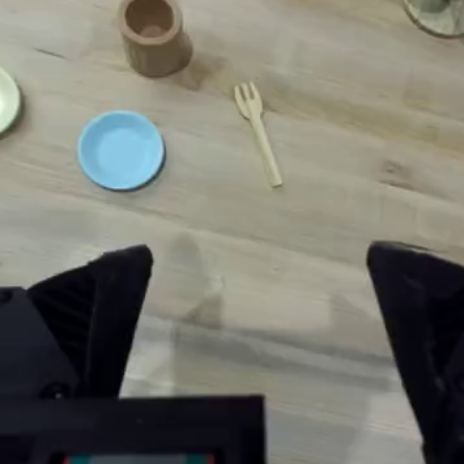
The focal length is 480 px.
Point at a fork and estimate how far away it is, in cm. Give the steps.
Position in the image: (247, 97)
Edges: (243, 84), (277, 186)
Span in pixels = √((277 − 243)² + (186 − 84)²) = 108 px
True span ≈ 11.2 cm
Depth = focal length × true span ÷ span in pixels = 480 × 11.2 ÷ 108 = 49.8 cm
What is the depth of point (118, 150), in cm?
45.6
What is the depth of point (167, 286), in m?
0.440
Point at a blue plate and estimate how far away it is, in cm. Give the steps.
Position in the image: (120, 141)
Edges: (79, 150), (164, 150)
Span in pixels = 164 − 79 = 85 px
True span ≈ 7.8 cm
Depth = focal length × true span ÷ span in pixels = 480 × 7.8 ÷ 85 = 44.0 cm
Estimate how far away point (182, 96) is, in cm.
48.2
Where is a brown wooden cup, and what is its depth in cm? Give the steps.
Position in the image: (158, 45)
Edges: (124, 42), (181, 23)
Span in pixels = √((181 − 124)² + (42 − 23)²) = 60 px
True span ≈ 5.4 cm
Depth = focal length × true span ÷ span in pixels = 480 × 5.4 ÷ 60 = 43.2 cm
